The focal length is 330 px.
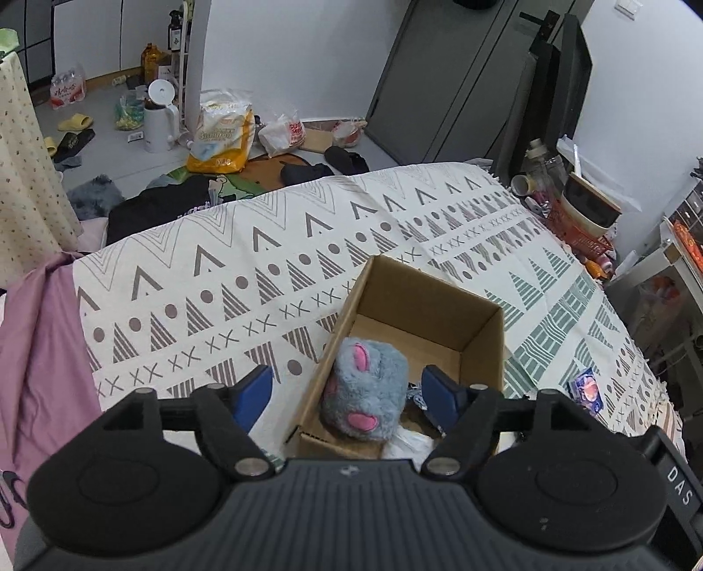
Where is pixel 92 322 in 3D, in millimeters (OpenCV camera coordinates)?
(-275, 32, 273)

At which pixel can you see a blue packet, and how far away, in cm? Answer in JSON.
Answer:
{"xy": [587, 391], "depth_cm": 35.6}

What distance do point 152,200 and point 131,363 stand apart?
72.6 cm

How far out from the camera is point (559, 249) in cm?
59.5

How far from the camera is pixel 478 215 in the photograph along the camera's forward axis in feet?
1.871

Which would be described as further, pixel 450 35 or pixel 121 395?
pixel 450 35

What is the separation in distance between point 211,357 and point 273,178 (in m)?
0.984

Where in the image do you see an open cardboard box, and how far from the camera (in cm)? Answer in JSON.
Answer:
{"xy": [440, 303], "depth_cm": 33.4}

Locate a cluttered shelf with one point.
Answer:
(675, 252)

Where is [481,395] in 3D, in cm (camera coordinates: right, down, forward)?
(4.1, 3.2, 9.2)

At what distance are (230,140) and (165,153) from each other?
33.2cm

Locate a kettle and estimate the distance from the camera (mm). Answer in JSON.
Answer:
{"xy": [161, 117], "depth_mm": 966}

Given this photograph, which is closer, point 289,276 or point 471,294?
point 471,294

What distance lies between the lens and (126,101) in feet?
3.506

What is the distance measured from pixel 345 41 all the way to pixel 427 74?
15.27 inches

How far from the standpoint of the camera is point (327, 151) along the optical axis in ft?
4.364

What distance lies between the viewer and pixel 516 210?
62.6cm

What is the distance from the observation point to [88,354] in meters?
0.255

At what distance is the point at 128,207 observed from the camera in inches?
30.80

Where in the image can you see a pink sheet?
(40, 352)

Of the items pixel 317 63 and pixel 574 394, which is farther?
pixel 317 63

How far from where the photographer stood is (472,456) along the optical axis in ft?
0.207
